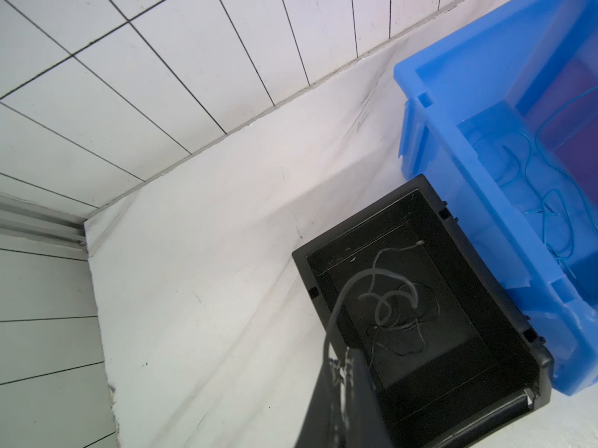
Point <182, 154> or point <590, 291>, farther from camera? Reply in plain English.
Of point <182, 154> and point <590, 291>, the one with the larger depth is point <182, 154>.
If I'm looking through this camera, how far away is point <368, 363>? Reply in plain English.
The camera sees point <368, 363> at a depth of 0.225 m.
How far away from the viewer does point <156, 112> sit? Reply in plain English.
From where the picture was taken, point <156, 112> is about 0.305 m away.
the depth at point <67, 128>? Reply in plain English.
Relative to the camera, point <67, 128> sits at a depth of 0.289 m.
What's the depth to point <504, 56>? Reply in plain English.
Measured from the camera, point <504, 56> is 0.192 m away.
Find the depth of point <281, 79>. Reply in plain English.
In camera coordinates, point <281, 79> has a depth of 0.315 m.
